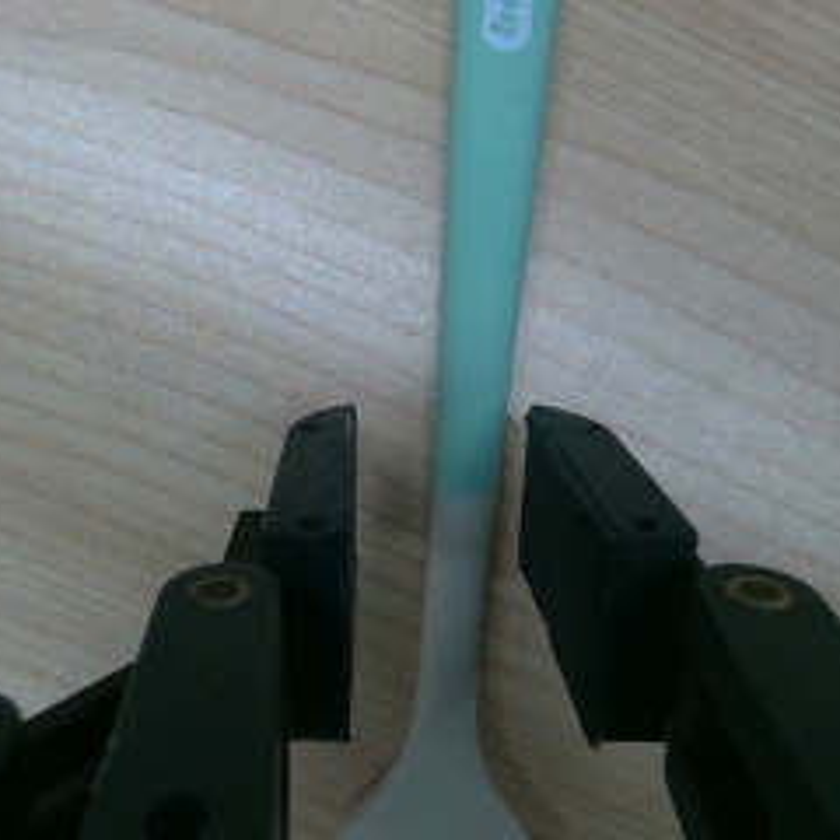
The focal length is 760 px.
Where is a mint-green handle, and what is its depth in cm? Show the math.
Pixel: (505, 43)
Opposite edges: (447, 245), (527, 250)
Size in pixels = √((527 − 447)² + (250 − 245)²) = 80 px
True size ≈ 1.2 cm
Distance = focal length × true size / size in pixels = 760 × 1.2 / 80 = 11.4 cm
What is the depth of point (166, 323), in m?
0.12
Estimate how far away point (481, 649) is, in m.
0.12
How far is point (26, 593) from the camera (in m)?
0.12
